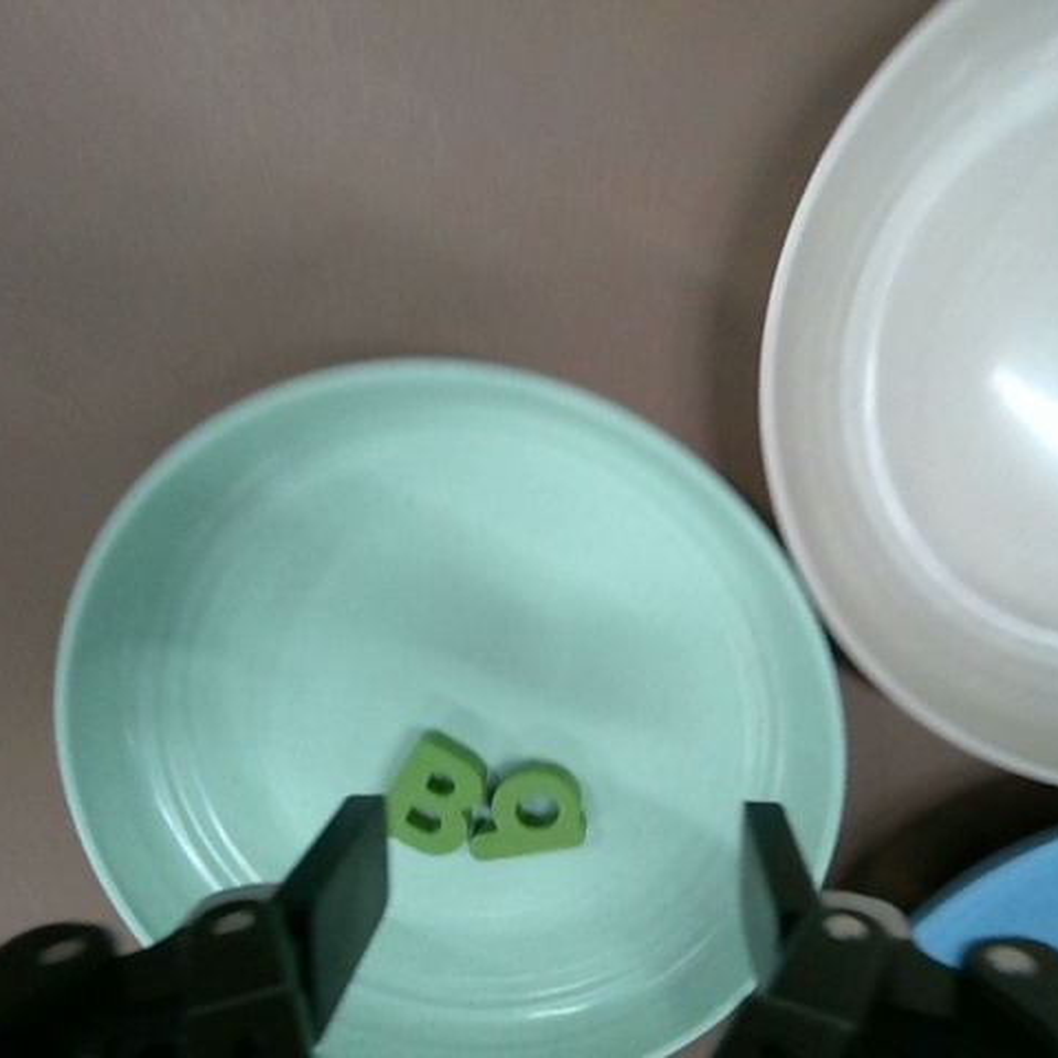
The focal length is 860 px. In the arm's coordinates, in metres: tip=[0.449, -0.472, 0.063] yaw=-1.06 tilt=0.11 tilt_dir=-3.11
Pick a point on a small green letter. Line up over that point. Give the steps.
Small green letter: pixel (538, 816)
Spot straight below the gripper: (590, 730)
Offset right in the image ≈ -0.014 m
Offset up in the image ≈ -0.023 m
Image right, in the arm's axes = (cos(yaw), sin(yaw)) = (cos(-1.06), sin(-1.06)) = (0.489, -0.872)
Image up, in the arm's axes = (-sin(yaw), cos(yaw)) = (0.872, 0.489)
Move = offset right × image right + offset up × image up = -0.014 × (0.489, -0.872) + (-0.023) × (0.872, 0.489) = (-0.027, 0.001) m
Target = tip + move = (0.449, -0.472) + (-0.027, 0.001) = (0.422, -0.471) m
Distance to move = √((-0.027)² + 0.001²) = 0.027 m
Lined up to begin with (within 0.02 m)? 0.027 ≥ 0.02, so no
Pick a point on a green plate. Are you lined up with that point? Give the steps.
Green plate: pixel (397, 549)
Spot straight below the gripper: (590, 730)
Offset right in the image ≈ -0.049 m
Offset up in the image ≈ 0.050 m
Image right, in the arm's axes = (cos(yaw), sin(yaw)) = (cos(-1.06), sin(-1.06)) = (0.489, -0.872)
Image up, in the arm's axes = (-sin(yaw), cos(yaw)) = (0.872, 0.489)
Move = offset right × image right + offset up × image up = -0.049 × (0.489, -0.872) + 0.050 × (0.872, 0.489) = (0.020, 0.067) m
Target = tip + move = (0.449, -0.472) + (0.020, 0.067) = (0.469, -0.405) m
Distance to move = √(0.020² + 0.067²) = 0.070 m
Lined up (within 0.02 m)? 0.070 ≥ 0.02, so no
